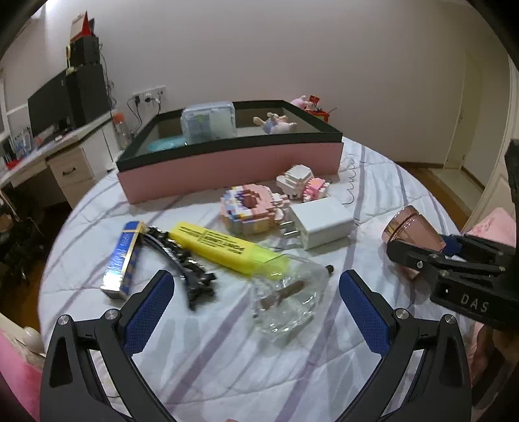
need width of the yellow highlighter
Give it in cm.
2.5
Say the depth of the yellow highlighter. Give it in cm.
15.1
